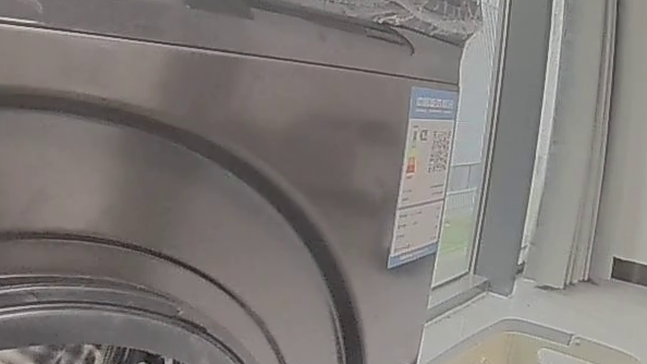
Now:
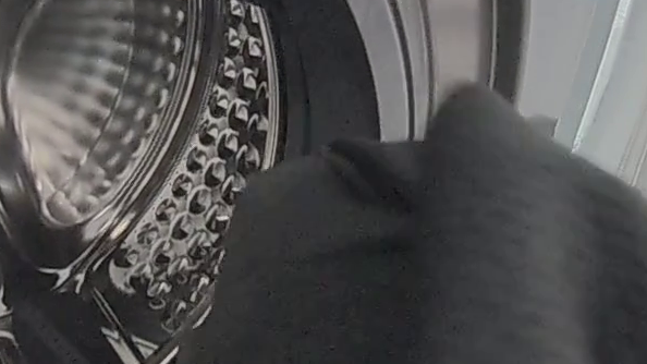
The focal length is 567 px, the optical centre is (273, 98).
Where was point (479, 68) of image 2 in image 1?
[323, 353]
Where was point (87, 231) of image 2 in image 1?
out of view
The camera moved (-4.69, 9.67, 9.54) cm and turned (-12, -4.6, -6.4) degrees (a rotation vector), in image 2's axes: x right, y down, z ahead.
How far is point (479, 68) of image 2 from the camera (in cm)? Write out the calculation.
Same point in image 1: (323, 353)
Lens distortion: too large to triangulate
Depth by eye ≈ 23.6 cm
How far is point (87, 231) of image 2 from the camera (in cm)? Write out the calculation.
Same point in image 1: out of view, so can't triangulate
Depth by eye ≈ 48.4 cm
